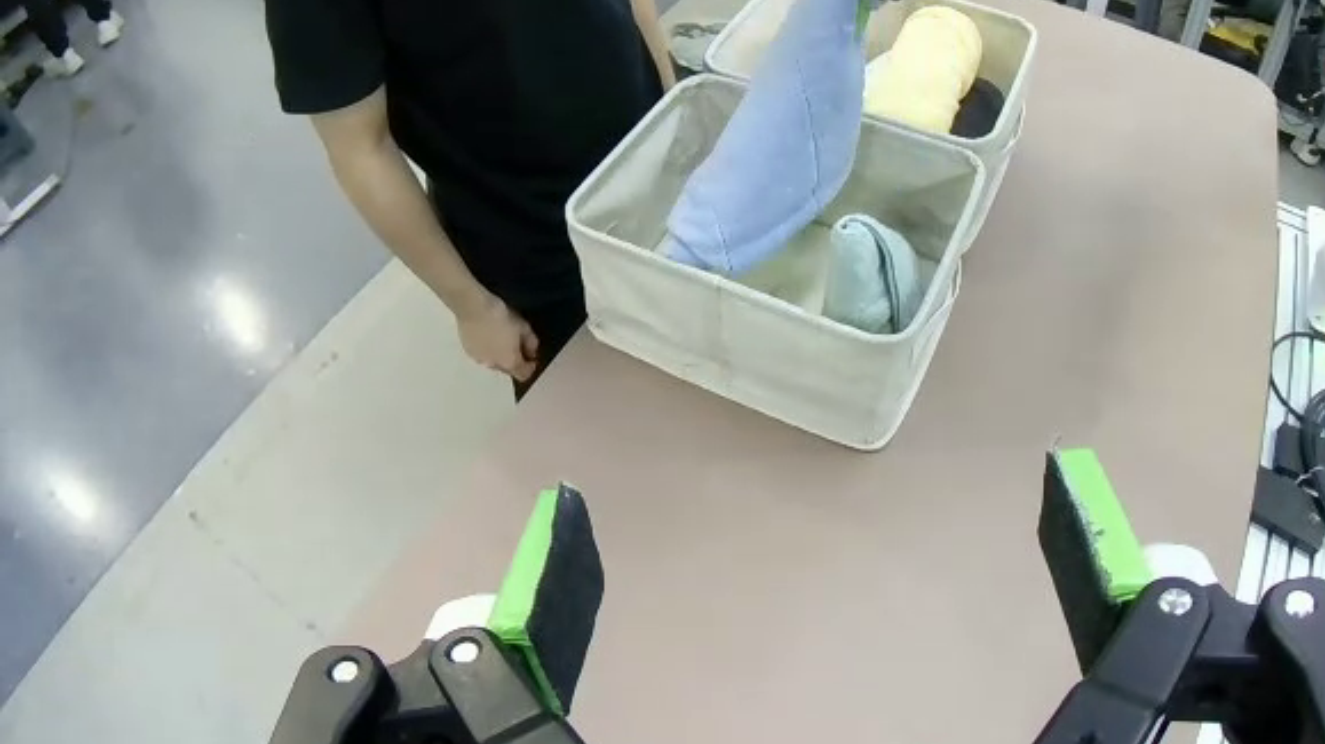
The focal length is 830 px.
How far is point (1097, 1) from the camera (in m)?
2.208
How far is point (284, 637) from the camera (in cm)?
130.5
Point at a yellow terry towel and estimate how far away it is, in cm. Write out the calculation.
Position in the image: (918, 83)
Edge pixels: (886, 53), (973, 82)
Span in the image = sqrt((973 - 886)^2 + (82 - 53)^2) = 92 px
Real span ≈ 8.8 cm
Distance from the camera = focal length * real span / span in the image = 830 * 8.8 / 92 = 79.4 cm
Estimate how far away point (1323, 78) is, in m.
2.136
